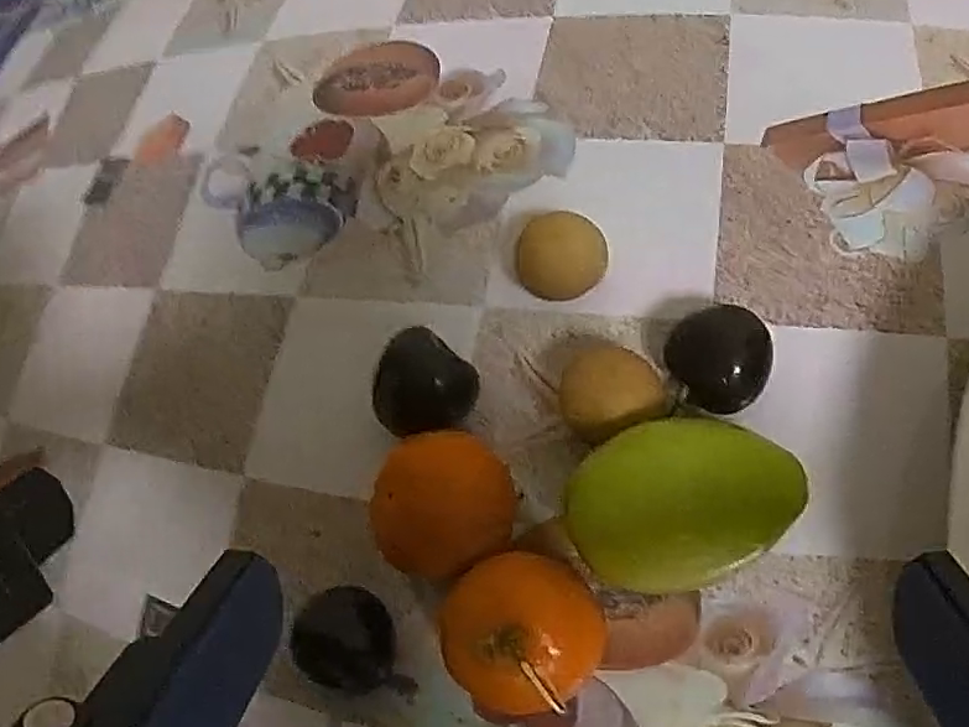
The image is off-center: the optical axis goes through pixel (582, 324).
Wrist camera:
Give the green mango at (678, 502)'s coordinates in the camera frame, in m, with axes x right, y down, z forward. (0.020, 0.033, 0.157)
